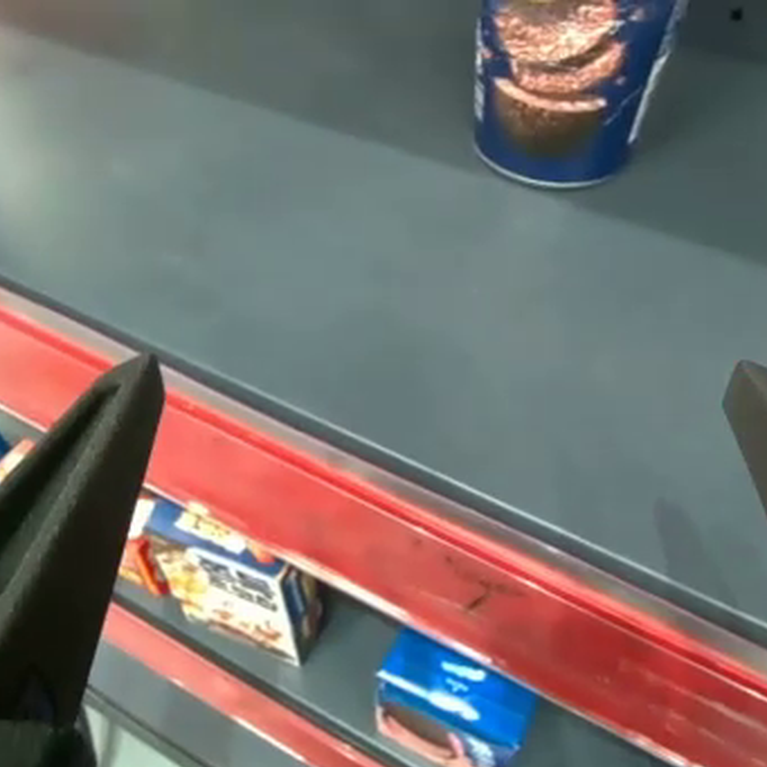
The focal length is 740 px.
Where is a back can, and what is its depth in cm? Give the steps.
Pixel: (572, 55)
Opposite edges: (475, 94), (651, 94)
Span in the image = 651 - 475 = 176 px
Real span ≈ 6.2 cm
Depth = focal length · real span / span in the image = 740 · 6.2 / 176 = 26.1 cm
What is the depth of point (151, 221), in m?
0.27
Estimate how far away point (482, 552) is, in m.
0.19
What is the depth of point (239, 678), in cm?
52.9
